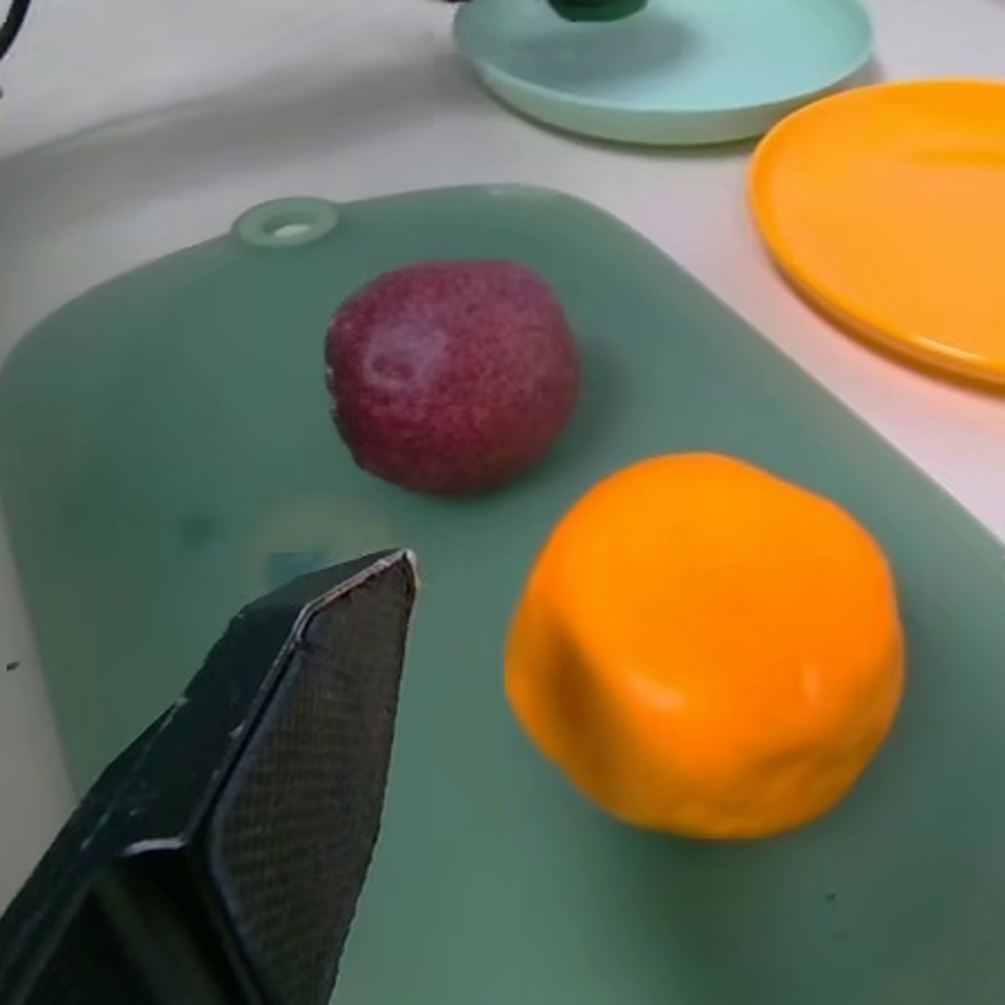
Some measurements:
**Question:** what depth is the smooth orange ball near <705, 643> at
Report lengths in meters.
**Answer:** Roughly 0.139 meters.

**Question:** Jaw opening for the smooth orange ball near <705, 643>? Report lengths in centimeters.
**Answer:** Roughly 6.8 centimeters.

